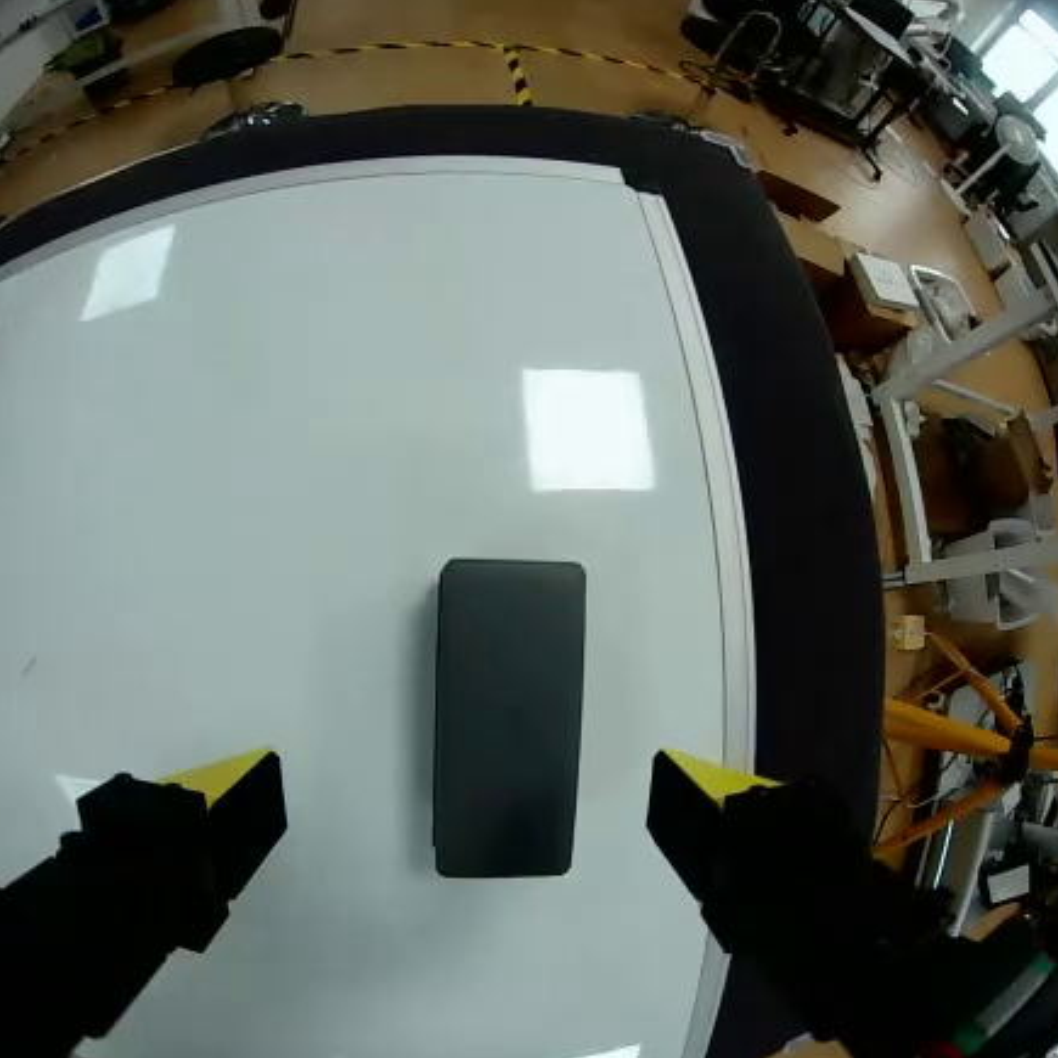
How wide must the gripper open to fit around the eraser at x=514, y=716?
A. 0.022 m
B. 0.046 m
B
